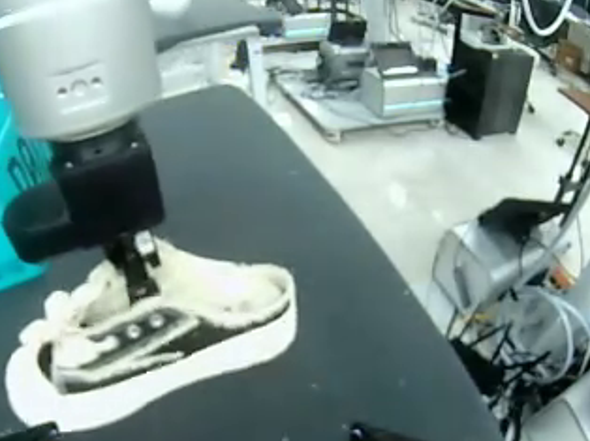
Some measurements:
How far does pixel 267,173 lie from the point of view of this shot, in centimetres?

54.0cm

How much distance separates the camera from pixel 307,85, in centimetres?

241.7cm

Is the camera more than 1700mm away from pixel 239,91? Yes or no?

no

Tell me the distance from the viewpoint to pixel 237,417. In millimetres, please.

290mm

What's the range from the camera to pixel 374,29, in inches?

82.2in

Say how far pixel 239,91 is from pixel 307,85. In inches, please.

69.4in

